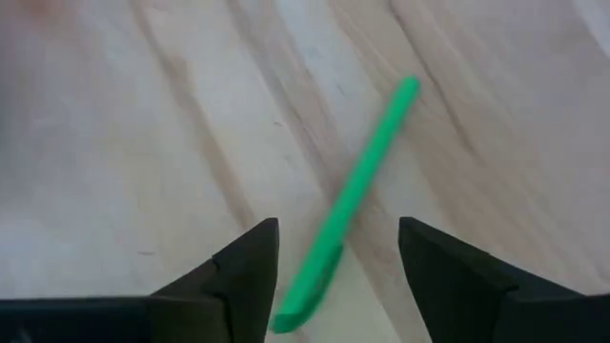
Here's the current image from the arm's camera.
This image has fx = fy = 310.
**Question:** State whether the loose green marker at pixel [352, 199] appears left or right of the gripper.
A. left B. right
**Answer:** B

**Question:** how far do the fingers have to go forward to get to the loose green marker at pixel [352, 199]
A. 9 centimetres B. 4 centimetres C. 1 centimetre D. 2 centimetres
**Answer:** B

